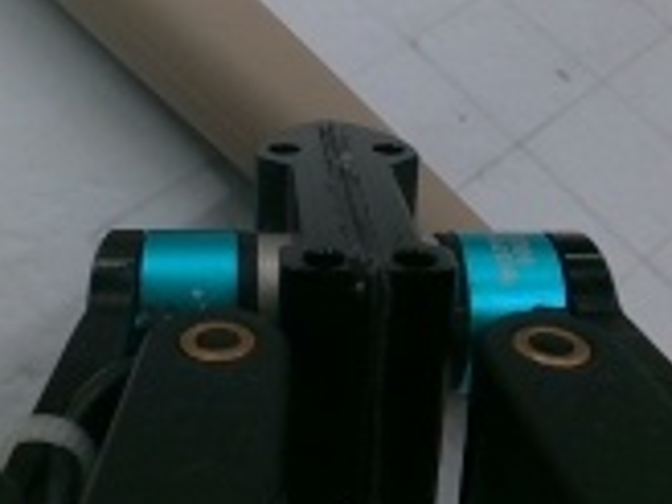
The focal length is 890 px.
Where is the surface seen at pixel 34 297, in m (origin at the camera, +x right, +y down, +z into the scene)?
(-0.038, 0.006, 0.110)

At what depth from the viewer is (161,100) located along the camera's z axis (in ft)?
0.42

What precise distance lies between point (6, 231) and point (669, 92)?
0.337ft

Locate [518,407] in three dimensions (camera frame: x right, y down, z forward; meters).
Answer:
(0.012, 0.010, 0.064)

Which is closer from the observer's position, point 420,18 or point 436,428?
point 436,428

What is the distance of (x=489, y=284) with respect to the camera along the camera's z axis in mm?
77

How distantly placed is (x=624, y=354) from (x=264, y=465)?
0.03m

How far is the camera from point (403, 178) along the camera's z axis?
8.7 cm

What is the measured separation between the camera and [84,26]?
5.15 inches

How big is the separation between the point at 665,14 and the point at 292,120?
3.28 inches

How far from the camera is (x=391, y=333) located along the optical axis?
0.07 metres

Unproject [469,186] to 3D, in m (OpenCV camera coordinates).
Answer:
(0.019, -0.010, 0.129)

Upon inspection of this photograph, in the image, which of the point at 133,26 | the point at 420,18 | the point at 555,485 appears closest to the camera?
the point at 555,485

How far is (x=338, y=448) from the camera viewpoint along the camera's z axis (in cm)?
7.6

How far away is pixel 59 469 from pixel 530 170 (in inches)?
3.53

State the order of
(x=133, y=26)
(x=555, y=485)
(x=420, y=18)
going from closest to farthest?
1. (x=555, y=485)
2. (x=133, y=26)
3. (x=420, y=18)

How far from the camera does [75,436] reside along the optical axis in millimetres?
64

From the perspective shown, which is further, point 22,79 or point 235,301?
point 22,79

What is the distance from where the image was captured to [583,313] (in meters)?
0.08

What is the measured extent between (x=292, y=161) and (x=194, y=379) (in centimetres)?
2.9

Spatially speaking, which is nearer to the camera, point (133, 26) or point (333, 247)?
point (333, 247)

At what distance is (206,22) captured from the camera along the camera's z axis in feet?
0.33
